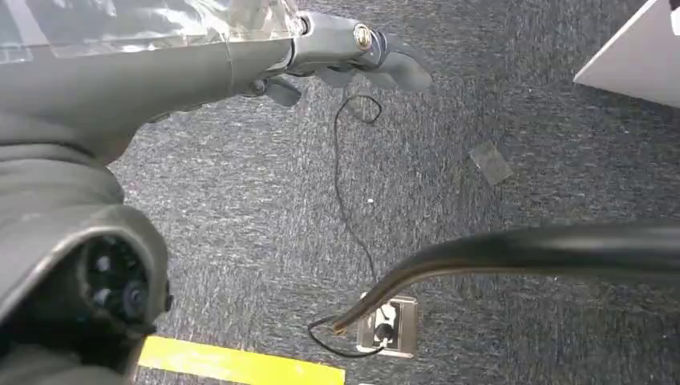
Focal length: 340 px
Question: Compute the depth of pixel 408,184 in camera coordinates. Reply in plain English.
Answer: The camera is separated from pixel 408,184 by 0.736 meters.

Question: Need depth of pixel 540,299 from the camera. Reply in plain English.
Answer: Along the camera's viewing axis, pixel 540,299 is 0.658 meters out.

Question: Find the distance between pixel 643,337 and the camera. Reply in plain English.
Answer: Seen from the camera, pixel 643,337 lies at a depth of 0.627 meters.

Question: How far off is pixel 643,337 from pixel 479,208? Reply in plain English.
Answer: The estimated distance from pixel 643,337 to pixel 479,208 is 0.370 meters.

Question: Distance from pixel 325,304 to pixel 408,184? Reply in plain English.
Answer: The real-world distance between pixel 408,184 and pixel 325,304 is approximately 0.304 meters.

Question: Tell me how far into the scene pixel 535,336 sits, measured from the camera. Reply in plain English.
Answer: The photo places pixel 535,336 at a depth of 0.643 meters.

Question: Quick one: depth of pixel 325,304? Reply in plain English.
Answer: From the look of it, pixel 325,304 is 0.693 meters from the camera.

